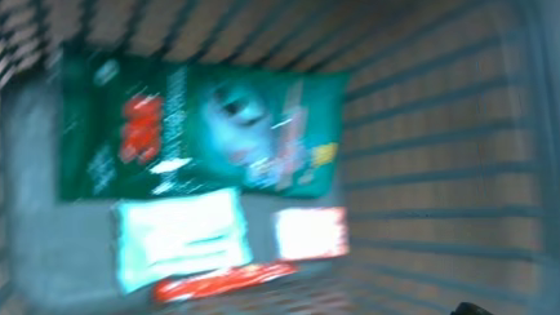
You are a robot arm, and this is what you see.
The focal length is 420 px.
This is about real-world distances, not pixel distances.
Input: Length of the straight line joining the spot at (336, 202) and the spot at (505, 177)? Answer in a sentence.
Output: As the crow flies, the spot at (336, 202) to the spot at (505, 177) is 18.2 centimeters.
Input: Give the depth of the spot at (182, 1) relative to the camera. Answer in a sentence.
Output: The camera is separated from the spot at (182, 1) by 30.7 centimeters.
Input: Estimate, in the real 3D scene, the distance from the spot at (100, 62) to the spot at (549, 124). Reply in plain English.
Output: Straight-line distance, the spot at (100, 62) to the spot at (549, 124): 35.5 centimeters.
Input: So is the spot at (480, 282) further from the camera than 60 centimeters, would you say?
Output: no
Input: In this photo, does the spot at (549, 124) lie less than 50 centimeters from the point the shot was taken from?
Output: yes
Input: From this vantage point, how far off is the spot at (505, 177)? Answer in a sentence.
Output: The picture puts the spot at (505, 177) at a depth of 34.2 centimeters.
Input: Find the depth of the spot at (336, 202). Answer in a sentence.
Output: Judging by eye, the spot at (336, 202) is 48.3 centimeters from the camera.
